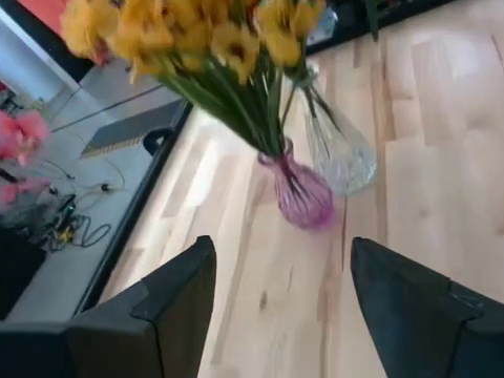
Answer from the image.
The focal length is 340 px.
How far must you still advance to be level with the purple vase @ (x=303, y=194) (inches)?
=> Roughly 9.1 in ahead of the tips.
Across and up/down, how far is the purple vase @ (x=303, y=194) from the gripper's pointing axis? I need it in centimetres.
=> You'd move 4.0 cm to the right and 6.6 cm down.
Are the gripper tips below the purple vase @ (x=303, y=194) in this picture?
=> Yes.
